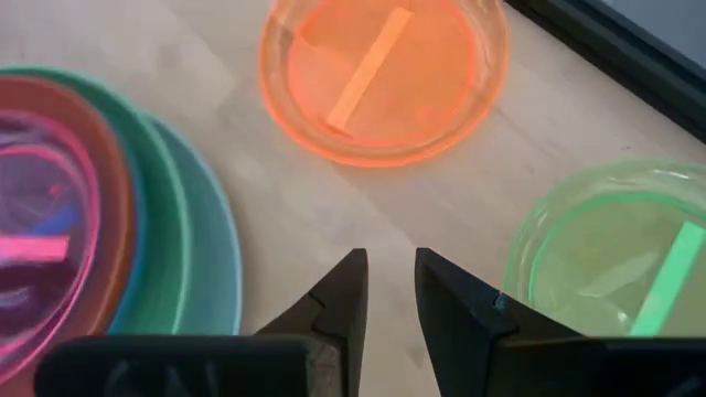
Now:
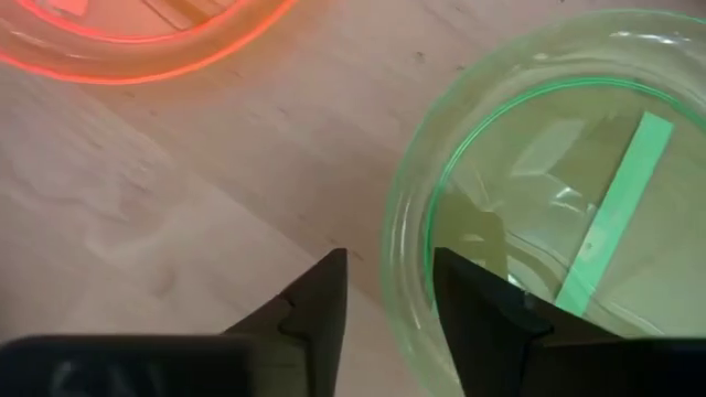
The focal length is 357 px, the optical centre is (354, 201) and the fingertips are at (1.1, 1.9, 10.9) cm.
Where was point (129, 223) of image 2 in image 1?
[340, 243]
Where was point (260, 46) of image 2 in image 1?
[438, 157]
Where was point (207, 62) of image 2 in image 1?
[407, 162]
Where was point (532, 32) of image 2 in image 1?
[605, 164]
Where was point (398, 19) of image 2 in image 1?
[519, 148]
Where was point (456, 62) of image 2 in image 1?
[554, 175]
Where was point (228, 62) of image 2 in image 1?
[419, 163]
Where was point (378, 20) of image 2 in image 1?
[507, 148]
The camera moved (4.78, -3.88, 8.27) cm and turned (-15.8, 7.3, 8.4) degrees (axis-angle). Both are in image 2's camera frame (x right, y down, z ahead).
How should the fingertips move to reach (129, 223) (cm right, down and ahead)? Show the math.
Same point in image 1: (340, 243)
Lens distortion: small
Without the rotation = (340, 243) rotated by (15.8, -7.3, -8.4) degrees = (293, 149)
Disparity in x = 293 - 129 = 164 px
Pixels from centre = 293 - 354 = -61 px
Depth = (focal length * move right - pixels from centre * move ahead) / disparity = (357 * 4.78 - (-61) * 8.27) / 164 = (1706.46 - (-504.47)) / 164 = 2210.93 / 164 = 13.5 cm
Right of the camera = (x - centre x) * depth / focal length = (129 - 354) * 13.5 / 357 = -8.5 cm
Down from the camera = (y - centre y) * depth / focal length = (223 - 201) * 13.5 / 357 = 0.8 cm
From the fingertips = (right, down, depth) - fingertips = (-8.5, 0.8, 13.5) - (1.1, 1.9, 10.9) = (-9.6, -1.1, 2.6) cm
Would the fingertips close on that exact spot? no
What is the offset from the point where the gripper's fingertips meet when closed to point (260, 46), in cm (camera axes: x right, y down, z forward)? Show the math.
Same point in image 1: (438, 157)
Lens distortion: small
Without the rotation = (438, 157) rotated by (15.8, -7.3, -8.4) degrees = (381, 44)
Disparity in x = 381 - 260 = 121 px
Pixels from centre = 381 - 354 = 27 px
Depth = (focal length * move right - pixels from centre * move ahead) / disparity = (357 * 4.78 - 27 * 8.27) / 121 = (1706.46 - 223.29) / 121 = 1483.17 / 121 = 12.3 cm
Right of the camera = (x - centre x) * depth / focal length = (260 - 354) * 12.3 / 357 = -3.2 cm
Down from the camera = (y - centre y) * depth / focal length = (46 - 201) * 12.3 / 357 = -5.3 cm
From the fingertips = (right, down, depth) - fingertips = (-3.2, -5.3, 12.3) - (1.1, 1.9, 10.9) = (-4.3, -7.2, 1.4) cm
Would the fingertips close on that exact spot? no
